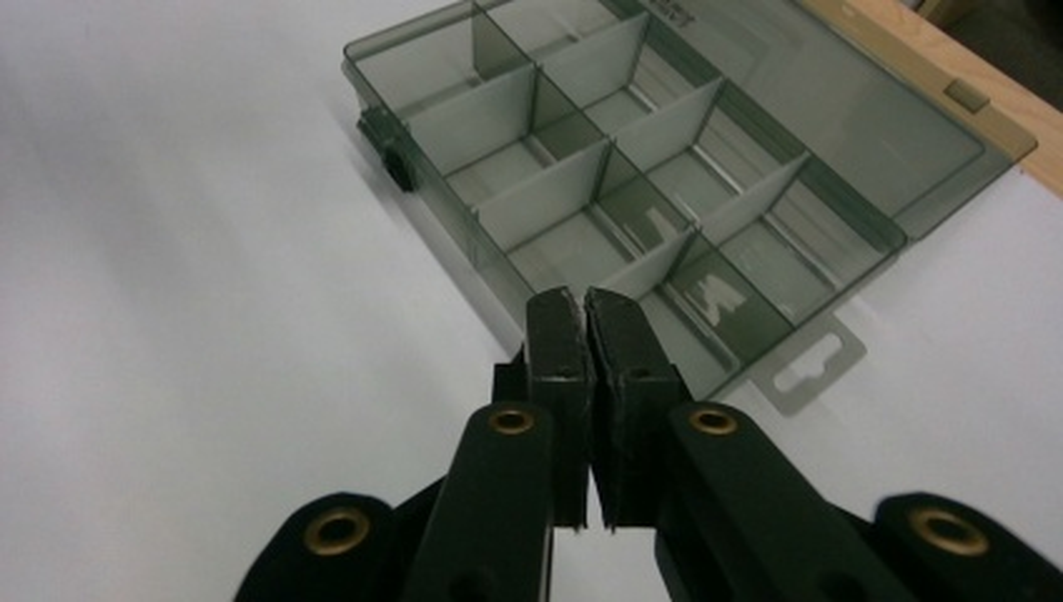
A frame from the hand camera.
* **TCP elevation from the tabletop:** 95 mm
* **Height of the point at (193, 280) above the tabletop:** 0 mm
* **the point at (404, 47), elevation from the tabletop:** 33 mm
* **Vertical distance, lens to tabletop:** 198 mm
